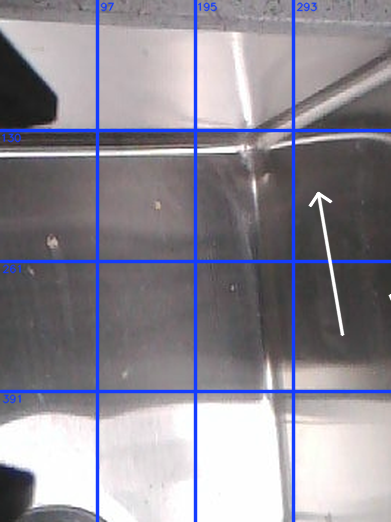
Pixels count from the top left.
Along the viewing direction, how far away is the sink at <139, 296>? ~0.451 meters
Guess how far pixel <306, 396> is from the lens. ~0.451 meters
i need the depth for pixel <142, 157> ~0.443 meters
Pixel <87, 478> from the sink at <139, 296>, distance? ~0.115 meters
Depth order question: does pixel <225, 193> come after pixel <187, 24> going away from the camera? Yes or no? yes
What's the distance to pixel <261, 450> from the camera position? ~0.486 meters
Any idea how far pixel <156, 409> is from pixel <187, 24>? ~0.264 meters
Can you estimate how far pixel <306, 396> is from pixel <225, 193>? ~0.139 meters
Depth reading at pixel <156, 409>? ~0.462 meters
